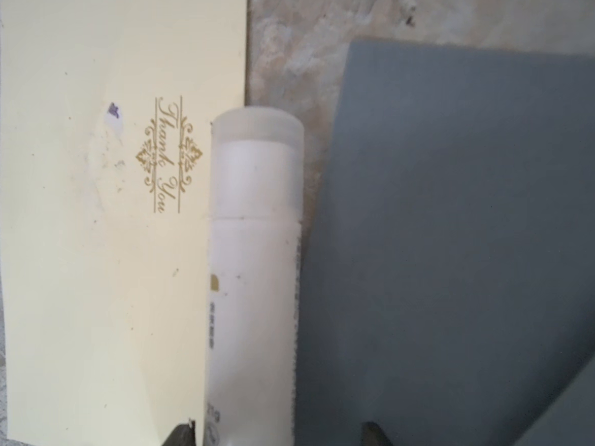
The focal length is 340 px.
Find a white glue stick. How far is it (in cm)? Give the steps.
Position in the image: (261, 294)
Edges: (209, 317), (297, 320)
Size in pixels = √((297 − 209)² + (320 − 317)²) = 88 px
Actual size ≈ 2.2 cm
Distance from the camera = focal length × actual size ÷ size in pixels = 340 × 2.2 ÷ 88 = 8.5 cm
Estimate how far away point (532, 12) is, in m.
0.08
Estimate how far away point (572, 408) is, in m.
0.08
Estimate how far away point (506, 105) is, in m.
0.08
